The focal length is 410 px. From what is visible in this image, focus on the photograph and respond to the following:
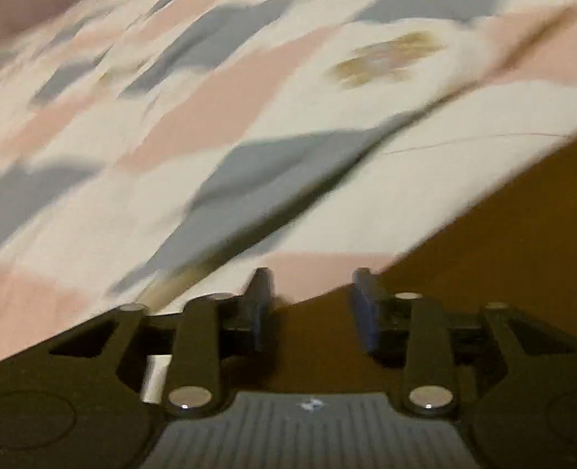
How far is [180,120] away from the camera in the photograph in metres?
0.31

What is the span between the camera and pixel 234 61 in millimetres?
338

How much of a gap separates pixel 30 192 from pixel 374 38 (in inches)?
13.14

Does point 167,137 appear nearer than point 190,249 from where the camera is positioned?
No

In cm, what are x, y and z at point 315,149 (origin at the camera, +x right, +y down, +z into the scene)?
(1.5, -4.8, 22.5)

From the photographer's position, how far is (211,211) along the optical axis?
22.9 centimetres

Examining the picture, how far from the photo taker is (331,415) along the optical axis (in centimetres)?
6.2

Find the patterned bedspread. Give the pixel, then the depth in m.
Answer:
(265, 77), 0.294 m

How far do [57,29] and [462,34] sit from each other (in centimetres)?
87.1

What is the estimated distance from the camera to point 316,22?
1.071 feet

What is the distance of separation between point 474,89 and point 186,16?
0.40m

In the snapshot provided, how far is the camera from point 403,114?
0.707 feet

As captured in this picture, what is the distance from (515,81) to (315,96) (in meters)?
0.13

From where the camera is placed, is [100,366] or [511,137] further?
[511,137]

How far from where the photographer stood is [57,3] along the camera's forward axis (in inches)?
49.36

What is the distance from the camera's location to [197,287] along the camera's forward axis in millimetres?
197

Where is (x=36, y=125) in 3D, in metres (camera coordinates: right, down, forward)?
(-0.319, -0.124, 0.427)

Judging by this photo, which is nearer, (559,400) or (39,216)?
(559,400)
